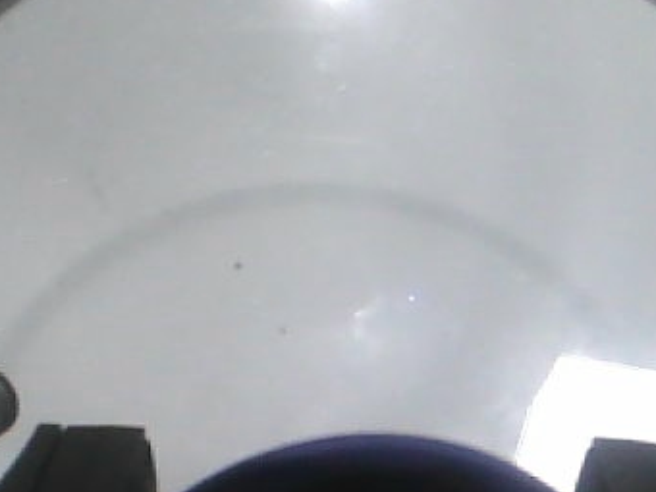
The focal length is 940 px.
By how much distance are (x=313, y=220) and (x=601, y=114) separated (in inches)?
2.81

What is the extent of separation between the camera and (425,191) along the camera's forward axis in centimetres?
22.1

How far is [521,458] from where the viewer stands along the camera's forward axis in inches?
9.11

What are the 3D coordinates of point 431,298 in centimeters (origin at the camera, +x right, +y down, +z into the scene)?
(2.5, 1.2, 22.5)

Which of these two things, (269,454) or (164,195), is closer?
(269,454)

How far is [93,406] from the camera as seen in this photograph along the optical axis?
0.221 m

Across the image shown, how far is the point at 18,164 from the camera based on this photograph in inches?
8.36

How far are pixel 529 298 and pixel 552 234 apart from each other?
0.053 ft

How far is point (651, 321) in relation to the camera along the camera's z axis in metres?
0.228

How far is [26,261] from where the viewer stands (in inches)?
8.50

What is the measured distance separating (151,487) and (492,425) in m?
0.140

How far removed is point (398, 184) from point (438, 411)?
57 mm

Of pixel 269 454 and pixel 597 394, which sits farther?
pixel 597 394

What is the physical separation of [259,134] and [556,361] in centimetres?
9.0

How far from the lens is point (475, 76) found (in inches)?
8.55

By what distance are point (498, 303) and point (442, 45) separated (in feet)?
0.203

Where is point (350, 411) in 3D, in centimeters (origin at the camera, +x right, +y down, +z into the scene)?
(0.5, 4.0, 22.8)

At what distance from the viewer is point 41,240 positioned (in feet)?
0.707

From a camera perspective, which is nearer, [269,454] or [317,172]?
[269,454]

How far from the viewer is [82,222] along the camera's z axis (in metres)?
0.216

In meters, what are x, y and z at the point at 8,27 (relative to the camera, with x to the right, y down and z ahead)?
(-0.068, -0.046, 0.207)
